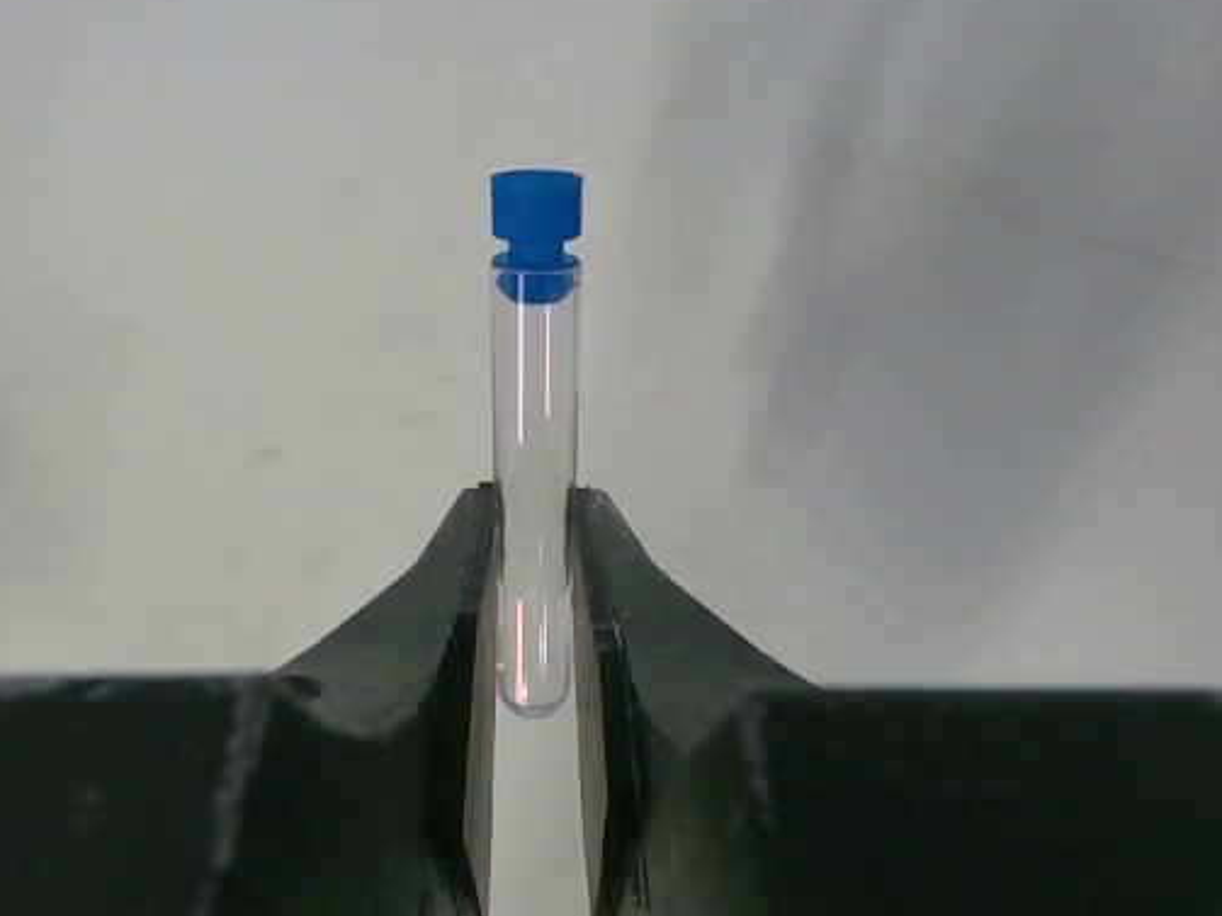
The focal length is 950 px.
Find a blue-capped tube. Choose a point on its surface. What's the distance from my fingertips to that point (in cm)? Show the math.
Where the fingertips would meet: at (537, 505), depth: about 14.9 cm
Blue-capped tube: at (538, 202), depth: about 12.8 cm
Ahead = object depth - fingertip depth = 12.8 - 14.9 = -2.1 cm
Right of the fingertips: about 0.0 cm
Down from the fingertips: about -4.3 cm
Total distance = sqrt(ahead^2 + right^2 + down^2) = sqrt((-2.1)^2 + 0.0^2 + (-4.3)^2) = 4.8 cm
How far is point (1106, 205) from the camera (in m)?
0.18
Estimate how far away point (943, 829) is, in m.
0.03
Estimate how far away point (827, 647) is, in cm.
22.4
